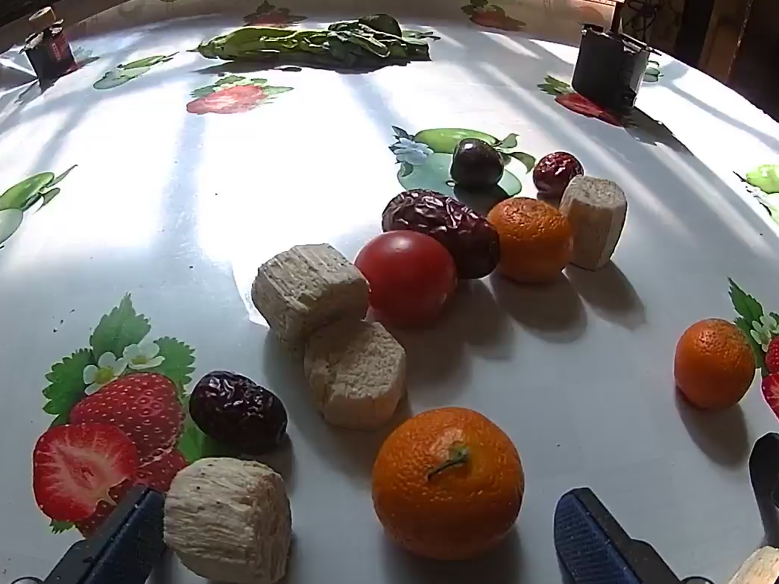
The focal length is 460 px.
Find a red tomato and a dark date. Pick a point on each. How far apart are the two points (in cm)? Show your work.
Red tomato: pixel (406, 277), depth ≈ 13.2 cm
Dark date: pixel (237, 412), depth ≈ 11.3 cm
Difference across the image ≈ 5.8 cm
Depth difference = 13.2 − 11.3 = 1.9 cm
Distance = √(difference across the image² + depth difference²) = √(5.8² + 1.9²) = 6.1 cm
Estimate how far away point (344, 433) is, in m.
0.126
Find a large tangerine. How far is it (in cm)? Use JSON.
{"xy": [446, 483], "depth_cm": 8.9}
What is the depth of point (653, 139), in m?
0.256
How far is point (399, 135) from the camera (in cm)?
22.8
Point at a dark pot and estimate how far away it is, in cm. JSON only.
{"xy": [606, 67], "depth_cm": 26.4}
